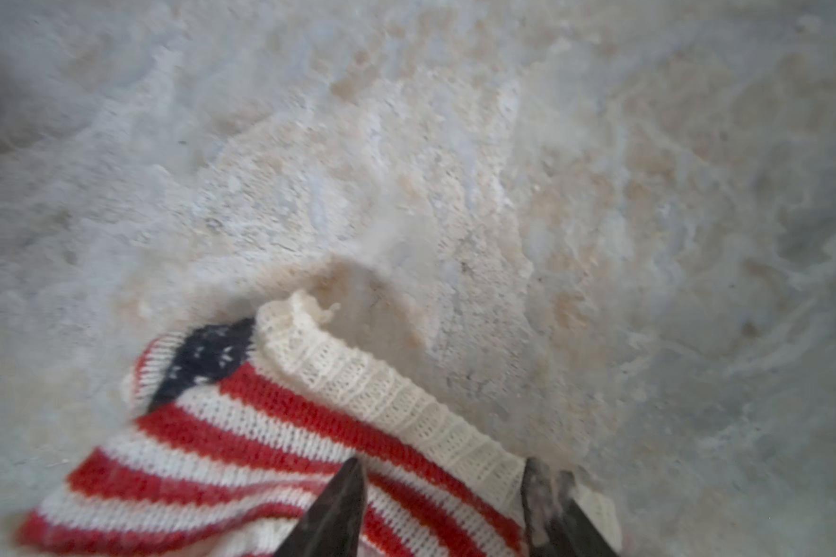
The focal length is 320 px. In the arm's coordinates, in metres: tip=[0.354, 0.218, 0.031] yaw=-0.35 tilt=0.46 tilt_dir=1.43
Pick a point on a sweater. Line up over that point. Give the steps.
Sweater: at (235, 432)
Where the gripper would land: (435, 468)
Offset right in the image ≈ -0.058 m
Offset up in the image ≈ 0.013 m
Image right, in the arm's axes = (cos(yaw), sin(yaw)) = (cos(-0.35), sin(-0.35)) = (0.939, -0.343)
Image up, in the arm's axes = (-sin(yaw), cos(yaw)) = (0.343, 0.939)
Move = offset right × image right + offset up × image up = -0.058 × (0.939, -0.343) + 0.013 × (0.343, 0.939) = (-0.050, 0.032) m
Goal = tip + move = (0.354, 0.218) + (-0.050, 0.032) = (0.304, 0.250) m
Length of the move = √((-0.050)² + 0.032²) = 0.059 m
Lined up before the move (within 0.02 m)? 0.059 ≥ 0.02, so no
